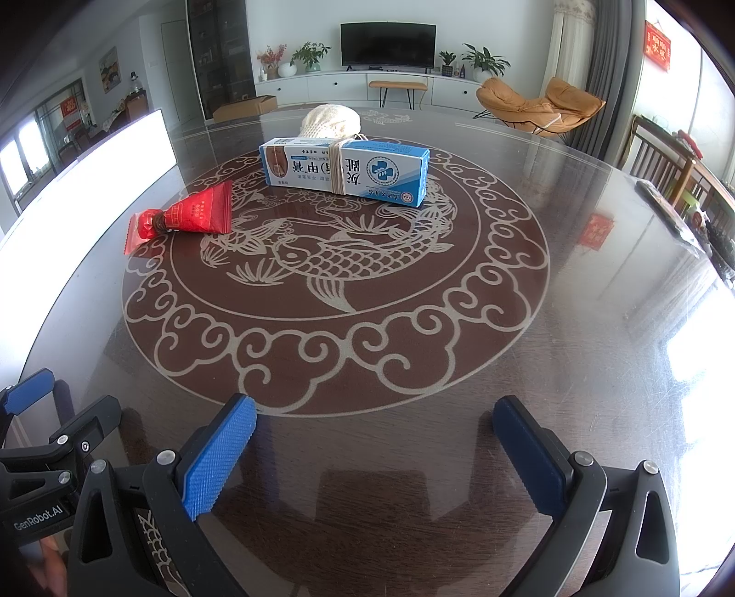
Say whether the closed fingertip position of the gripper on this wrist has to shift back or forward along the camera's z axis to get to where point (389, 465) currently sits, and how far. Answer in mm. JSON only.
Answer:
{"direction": "back", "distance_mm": 27}

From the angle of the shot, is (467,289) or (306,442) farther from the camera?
(467,289)

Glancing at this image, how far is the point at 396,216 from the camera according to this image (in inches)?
7.72

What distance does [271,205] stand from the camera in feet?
0.69

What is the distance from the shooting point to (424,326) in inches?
5.56

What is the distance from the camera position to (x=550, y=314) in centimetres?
14.5

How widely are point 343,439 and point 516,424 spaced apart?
0.223ft

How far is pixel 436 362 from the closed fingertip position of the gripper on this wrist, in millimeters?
32

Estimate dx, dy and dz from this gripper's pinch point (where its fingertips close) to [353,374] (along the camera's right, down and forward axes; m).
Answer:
(-0.010, -0.010, -0.003)

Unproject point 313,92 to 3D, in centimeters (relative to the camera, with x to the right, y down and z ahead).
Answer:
(-56.8, -218.1, 208.9)

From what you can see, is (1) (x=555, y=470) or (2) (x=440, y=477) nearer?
(1) (x=555, y=470)

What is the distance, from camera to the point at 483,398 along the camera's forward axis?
0.12 m

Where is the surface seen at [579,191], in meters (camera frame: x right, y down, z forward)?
(0.255, -0.153, 0.254)

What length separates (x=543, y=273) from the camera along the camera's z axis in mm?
166

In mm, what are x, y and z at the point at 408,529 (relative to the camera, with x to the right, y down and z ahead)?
(14, 83, 86)

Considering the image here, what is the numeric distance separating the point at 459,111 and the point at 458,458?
2.81 m

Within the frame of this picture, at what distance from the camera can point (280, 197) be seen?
0.22 meters

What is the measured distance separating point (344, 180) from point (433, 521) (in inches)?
8.78

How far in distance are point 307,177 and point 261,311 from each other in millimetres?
129

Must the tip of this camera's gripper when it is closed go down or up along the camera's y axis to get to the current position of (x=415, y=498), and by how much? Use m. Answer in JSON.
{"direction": "down", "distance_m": 0.035}

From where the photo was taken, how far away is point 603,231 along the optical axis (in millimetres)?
205

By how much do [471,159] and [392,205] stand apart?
0.15 m

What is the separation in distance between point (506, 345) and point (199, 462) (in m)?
0.14

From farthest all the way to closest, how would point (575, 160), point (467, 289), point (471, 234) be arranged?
1. point (575, 160)
2. point (471, 234)
3. point (467, 289)

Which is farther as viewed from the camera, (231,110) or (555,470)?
(231,110)

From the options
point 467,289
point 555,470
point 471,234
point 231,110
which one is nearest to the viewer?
point 555,470

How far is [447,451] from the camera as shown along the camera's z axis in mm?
105
